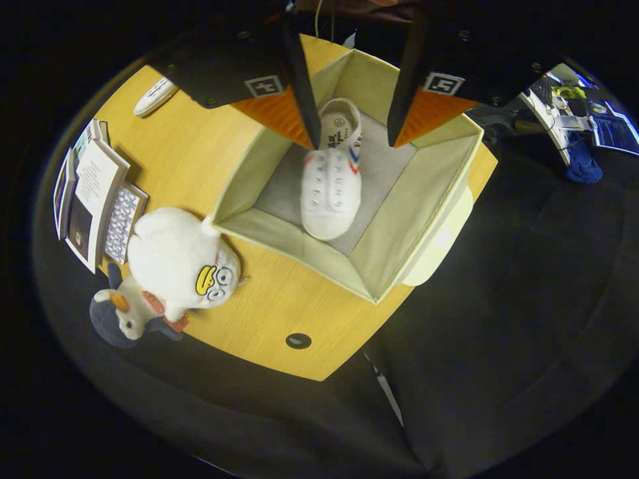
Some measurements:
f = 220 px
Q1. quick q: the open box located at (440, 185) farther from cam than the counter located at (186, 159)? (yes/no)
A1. No.

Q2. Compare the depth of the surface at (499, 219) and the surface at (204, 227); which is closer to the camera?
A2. The surface at (204, 227).

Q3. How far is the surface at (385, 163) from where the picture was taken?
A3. Approx. 32.8 cm.

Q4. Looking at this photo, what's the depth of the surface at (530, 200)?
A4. Approx. 55.6 cm.

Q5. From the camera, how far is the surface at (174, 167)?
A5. Approx. 30.3 cm.

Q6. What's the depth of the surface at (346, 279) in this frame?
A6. Approx. 25.2 cm.

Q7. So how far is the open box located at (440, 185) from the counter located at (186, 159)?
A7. Approx. 39.2 cm.

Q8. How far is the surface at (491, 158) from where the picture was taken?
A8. Approx. 34.1 cm.

